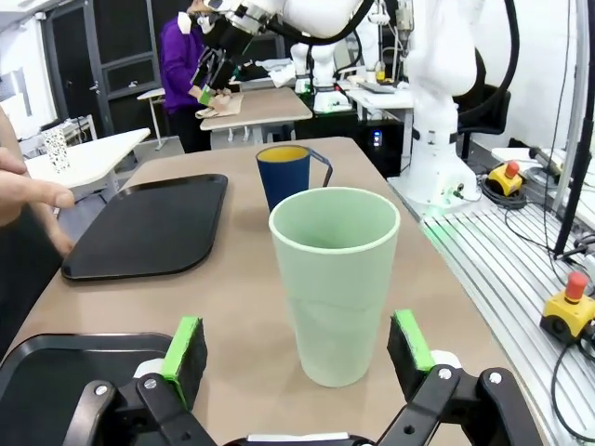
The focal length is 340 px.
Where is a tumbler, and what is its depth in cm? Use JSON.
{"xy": [335, 280], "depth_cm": 20.2}
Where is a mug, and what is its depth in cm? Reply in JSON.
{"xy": [284, 174], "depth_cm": 45.3}
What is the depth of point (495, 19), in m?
2.471
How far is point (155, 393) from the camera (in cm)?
8.6
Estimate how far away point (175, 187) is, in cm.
70.5
